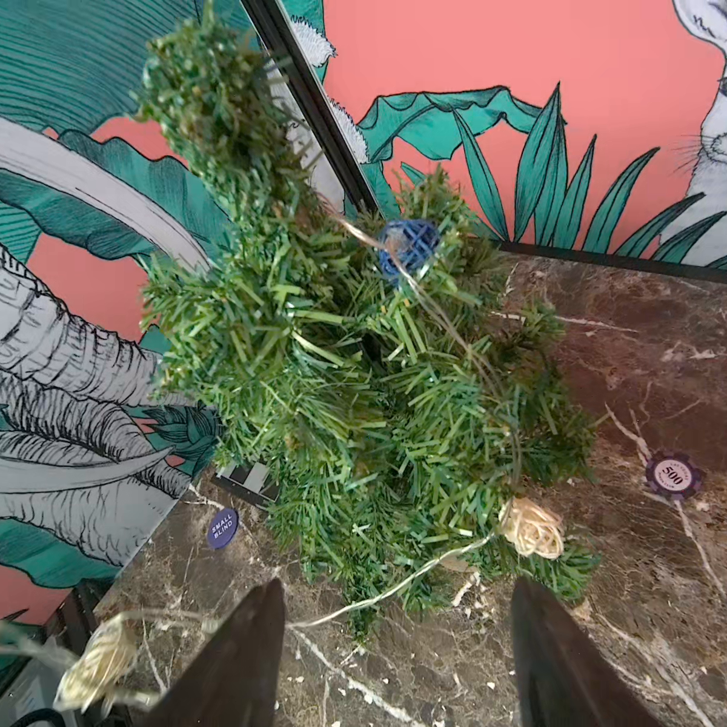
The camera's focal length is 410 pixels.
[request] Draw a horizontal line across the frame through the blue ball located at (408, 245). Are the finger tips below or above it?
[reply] below
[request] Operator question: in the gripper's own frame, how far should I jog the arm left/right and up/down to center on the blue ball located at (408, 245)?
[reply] right by 6 mm / up by 56 mm
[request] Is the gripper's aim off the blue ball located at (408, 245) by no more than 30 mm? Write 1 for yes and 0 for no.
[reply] 0
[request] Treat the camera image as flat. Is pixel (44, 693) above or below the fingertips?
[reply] below
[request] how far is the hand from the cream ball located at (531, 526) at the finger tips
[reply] 115 mm
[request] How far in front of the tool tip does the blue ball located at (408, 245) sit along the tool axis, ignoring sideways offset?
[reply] 116 mm
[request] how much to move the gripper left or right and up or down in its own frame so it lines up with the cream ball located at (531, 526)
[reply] right by 64 mm / down by 56 mm
